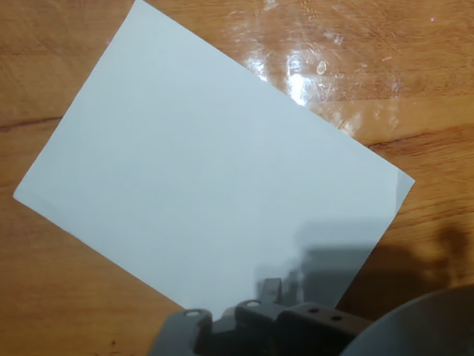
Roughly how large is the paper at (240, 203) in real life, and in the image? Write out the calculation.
Real size: about 29.7 cm
Edge pixels: (76, 97), (353, 277)
Apparent size = sqrt((353 - 76)^2 + (277 - 97)^2) = 330 px
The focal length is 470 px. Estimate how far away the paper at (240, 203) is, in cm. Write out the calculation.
Depth = focal length * real size / apparent size = 470 * 29.7 / 330 = 42.3 cm
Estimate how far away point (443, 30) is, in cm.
42.3
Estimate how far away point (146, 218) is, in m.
0.429
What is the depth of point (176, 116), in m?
0.427
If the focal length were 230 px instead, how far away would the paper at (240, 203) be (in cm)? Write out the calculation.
Depth = focal length * real size / apparent size = 230 * 29.7 / 330 = 20.7 cm
